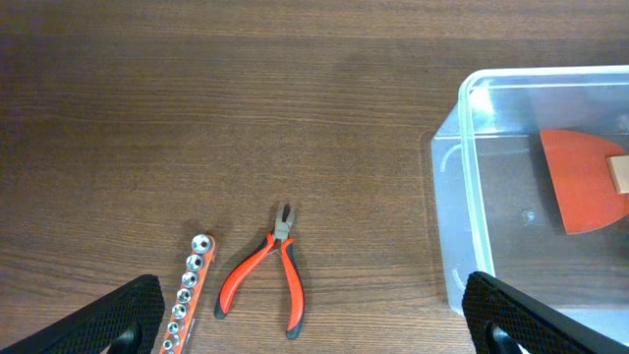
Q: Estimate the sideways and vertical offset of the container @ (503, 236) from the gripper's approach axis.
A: The sideways and vertical offset from the gripper's axis to the container @ (503, 236) is 17.2 centimeters to the right and 10.3 centimeters down.
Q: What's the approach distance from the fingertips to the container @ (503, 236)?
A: 16.6 centimeters along the approach axis.
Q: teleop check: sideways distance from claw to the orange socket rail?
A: Close to 9.8 centimeters to the left.
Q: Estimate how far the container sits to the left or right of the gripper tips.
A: Should be 17.2 centimeters to the right.
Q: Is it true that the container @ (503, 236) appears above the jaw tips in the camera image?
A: Yes.
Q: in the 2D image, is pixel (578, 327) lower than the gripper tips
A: Yes.
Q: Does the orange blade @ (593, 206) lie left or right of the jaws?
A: For the orange blade @ (593, 206), it's right.
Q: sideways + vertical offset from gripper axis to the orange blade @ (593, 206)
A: It's 24.9 centimeters to the right and 7.5 centimeters down in the gripper's frame.
